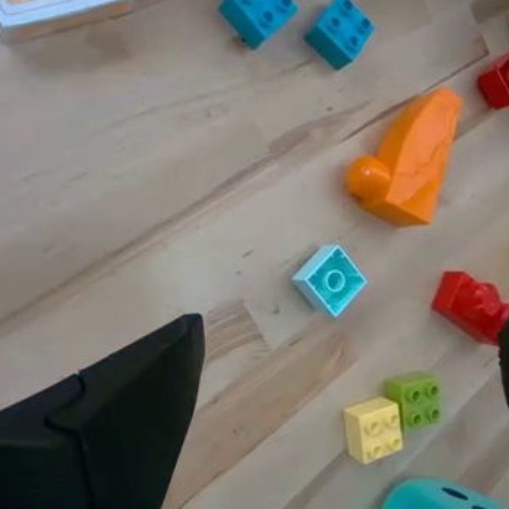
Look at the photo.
which is farther from the gripper fingertips, the light blue block at column 343, row 28 or the cyan block at column 329, row 281? Format: JSON Answer: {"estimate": "light blue block"}
Horizontally in the photo, is the path from the cyan block at column 329, row 281 to the red block at column 468, row 303 to the right or to the left? Format: JSON Answer: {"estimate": "right"}
which way does the light blue block at column 343, row 28 move in the image to get to the green block at column 412, row 388, up or down? Format: JSON Answer: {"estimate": "down"}
Is my hand over to the left of the green block at column 412, row 388? Format: JSON Answer: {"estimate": true}
Relative to the photo, should the red block at column 468, row 303 be pushed down or up so it arrives at the light blue block at column 343, row 28? Format: JSON Answer: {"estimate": "up"}
